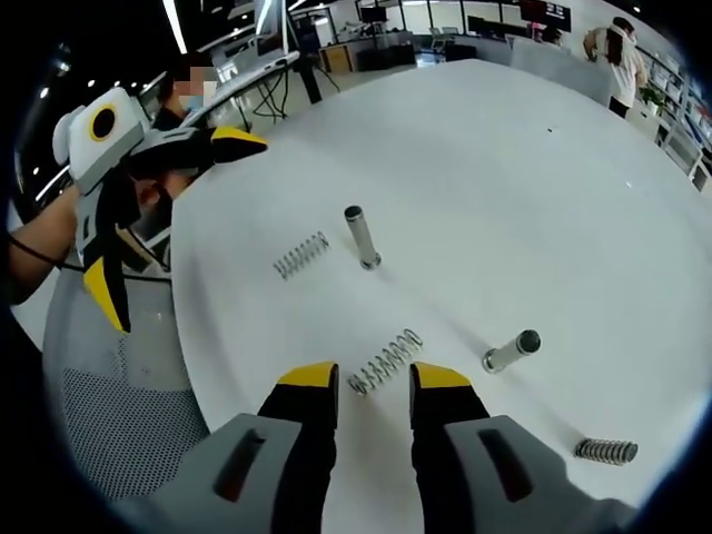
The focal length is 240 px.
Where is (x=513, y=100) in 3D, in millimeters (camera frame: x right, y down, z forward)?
(312, -345, 336)

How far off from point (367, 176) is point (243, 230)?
0.517 ft

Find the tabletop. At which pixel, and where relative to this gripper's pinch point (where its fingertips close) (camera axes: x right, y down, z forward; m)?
(534, 167), offset (0.198, -0.177, 0.087)

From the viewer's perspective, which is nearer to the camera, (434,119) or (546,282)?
(546,282)

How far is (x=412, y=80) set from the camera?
1.545 feet

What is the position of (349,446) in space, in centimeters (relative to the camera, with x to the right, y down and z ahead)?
(-1.0, 11.4, 11.4)

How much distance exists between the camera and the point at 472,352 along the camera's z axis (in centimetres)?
13.2

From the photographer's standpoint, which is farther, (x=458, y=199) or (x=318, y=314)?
(x=458, y=199)

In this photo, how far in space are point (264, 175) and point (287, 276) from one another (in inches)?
8.04

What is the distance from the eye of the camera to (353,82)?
120.63 inches

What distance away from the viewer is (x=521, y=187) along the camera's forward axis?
0.199 m

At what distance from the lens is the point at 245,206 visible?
10.93 inches

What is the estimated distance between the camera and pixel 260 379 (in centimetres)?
14.9

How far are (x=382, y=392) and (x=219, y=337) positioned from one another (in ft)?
0.493

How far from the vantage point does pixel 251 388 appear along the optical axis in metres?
0.146

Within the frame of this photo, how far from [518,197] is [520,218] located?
0.099ft

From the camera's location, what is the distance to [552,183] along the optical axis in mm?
195

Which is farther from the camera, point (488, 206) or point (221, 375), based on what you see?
point (488, 206)
